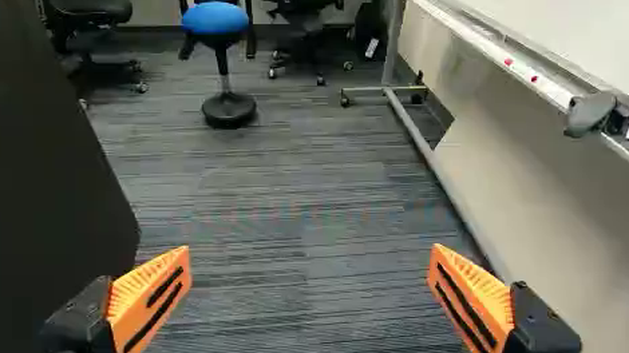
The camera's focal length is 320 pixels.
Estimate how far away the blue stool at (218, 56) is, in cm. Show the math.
Actual size ~ 63.0 cm
Endpoints: (213, 1), (225, 128)
Size in pixels = sqrt((225 - 213)**2 + (128 - 1)**2) = 128 px
Distance from the camera = focal length * actual size / size in pixels = 320 * 63.0 / 128 = 157.5 cm
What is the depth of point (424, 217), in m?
1.351
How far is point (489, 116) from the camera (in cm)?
125.5
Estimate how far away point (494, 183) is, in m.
1.192
